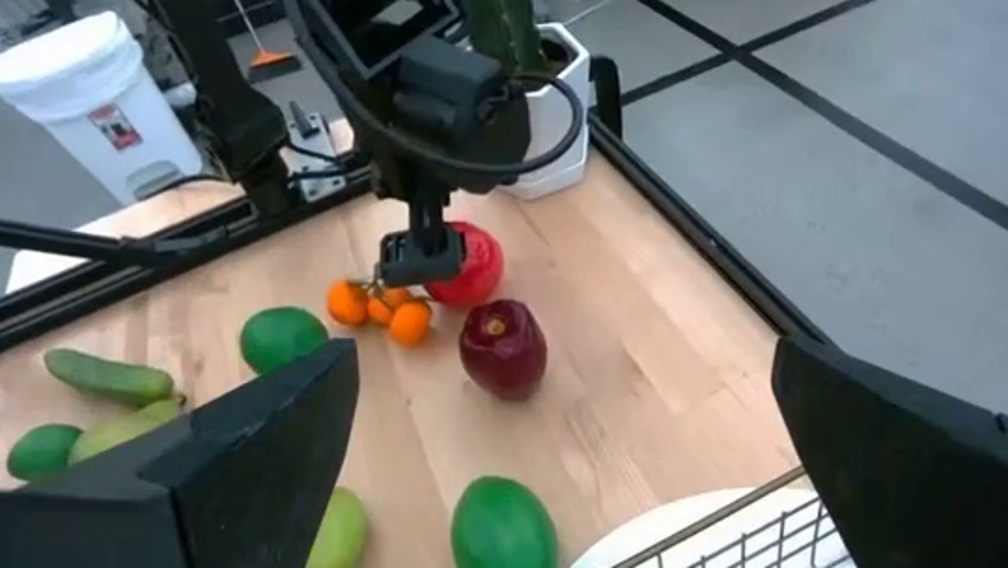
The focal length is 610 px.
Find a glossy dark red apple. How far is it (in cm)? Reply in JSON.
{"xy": [501, 340], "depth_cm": 45.4}
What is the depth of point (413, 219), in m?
0.419
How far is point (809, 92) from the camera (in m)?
2.017
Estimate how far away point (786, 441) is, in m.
0.435
